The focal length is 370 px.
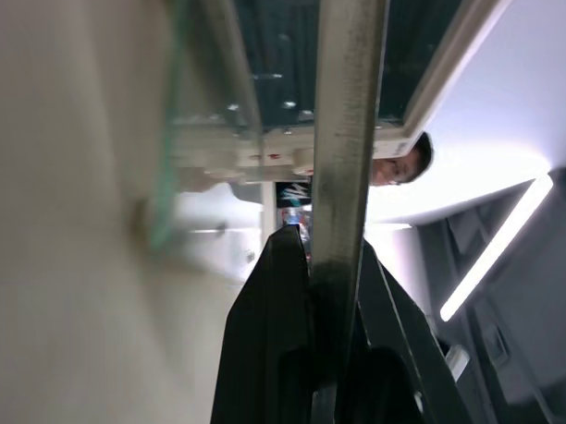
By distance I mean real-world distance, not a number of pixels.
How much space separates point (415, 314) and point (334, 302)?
1.4cm

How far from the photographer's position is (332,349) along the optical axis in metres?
0.064

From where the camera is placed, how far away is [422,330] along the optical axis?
6.1 centimetres

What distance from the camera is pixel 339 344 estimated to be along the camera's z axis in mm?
63

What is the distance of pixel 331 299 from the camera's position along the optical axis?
6.3 cm

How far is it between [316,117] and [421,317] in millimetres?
39

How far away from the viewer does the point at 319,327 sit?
0.065 metres

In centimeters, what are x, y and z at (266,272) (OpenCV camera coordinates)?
(-0.3, 1.2, 7.1)

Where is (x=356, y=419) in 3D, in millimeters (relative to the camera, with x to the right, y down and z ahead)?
(13, 37, 63)

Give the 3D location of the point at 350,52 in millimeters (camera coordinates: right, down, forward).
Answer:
(10, -25, 56)

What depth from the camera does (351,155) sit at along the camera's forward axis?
58 millimetres

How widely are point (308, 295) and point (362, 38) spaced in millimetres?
43

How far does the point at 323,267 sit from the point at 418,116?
365 mm

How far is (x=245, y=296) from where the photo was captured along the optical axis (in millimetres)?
68

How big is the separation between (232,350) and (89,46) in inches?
4.86

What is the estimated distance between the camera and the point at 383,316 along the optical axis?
0.201 ft

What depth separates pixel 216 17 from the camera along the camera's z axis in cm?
23.2
